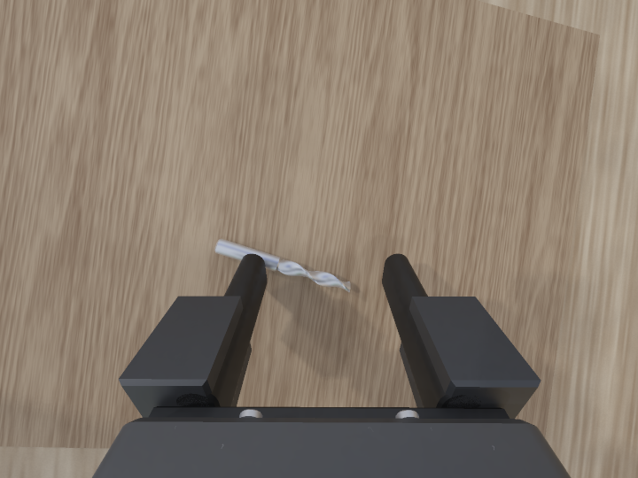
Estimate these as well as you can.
Which is closer to the end-of-arm tool, the spot at pixel [31, 204] or the drill bit seen at [279, 265]? Answer in a sentence.

Checking the spot at pixel [31, 204] against the drill bit seen at [279, 265], the one nearer my gripper is the drill bit seen at [279, 265].

How far is it from the fingertips to the spot at pixel [7, 132]? Answer in a sentence.

The gap between the jaw tips and the spot at pixel [7, 132] is about 15.5 cm.

Figure out the distance from the fingertips to the spot at pixel [539, 79]. Answer in a sentence.

From the fingertips, the distance to the spot at pixel [539, 79] comes to 16.8 cm.

